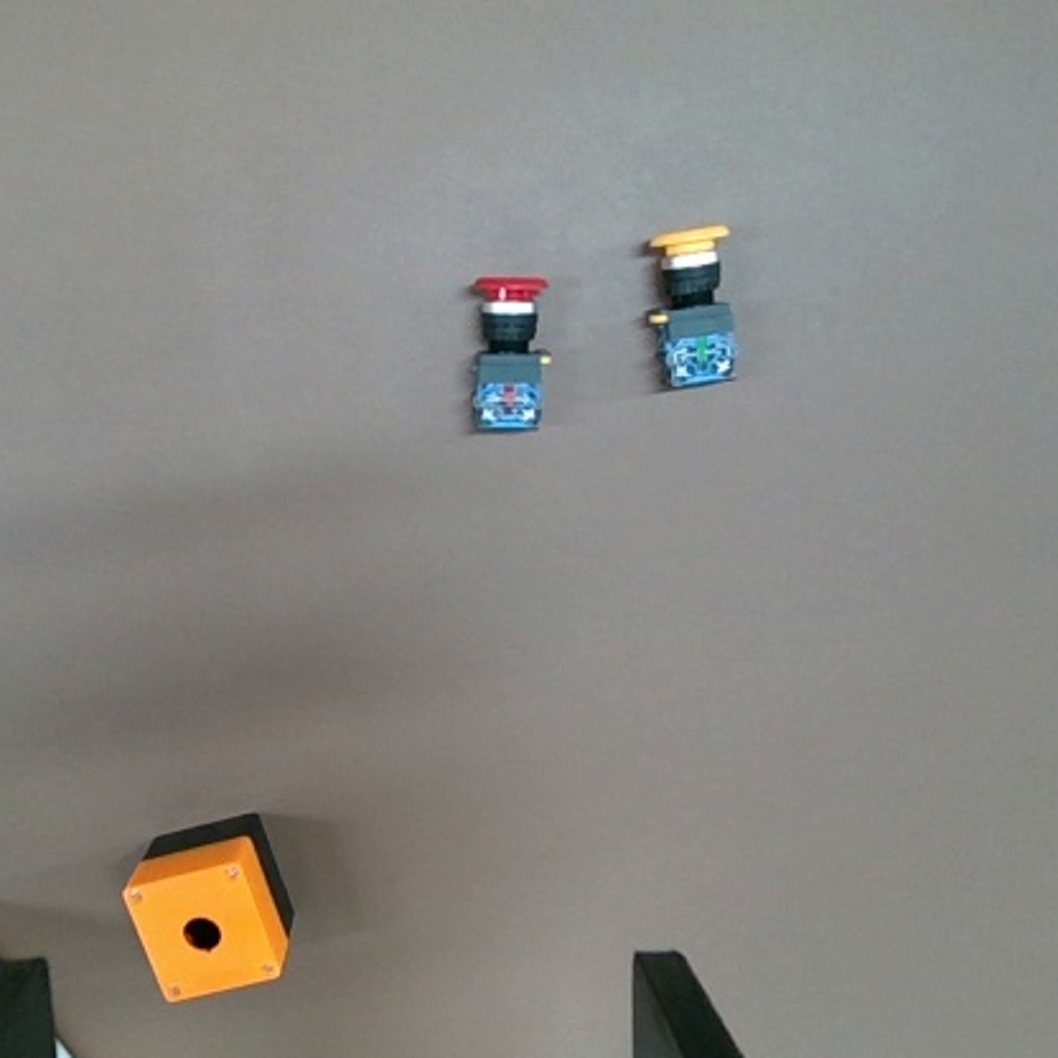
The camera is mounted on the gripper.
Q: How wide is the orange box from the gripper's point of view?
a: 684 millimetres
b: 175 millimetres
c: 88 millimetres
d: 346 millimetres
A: c: 88 millimetres
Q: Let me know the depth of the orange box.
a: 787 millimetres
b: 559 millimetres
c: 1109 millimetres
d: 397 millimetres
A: b: 559 millimetres
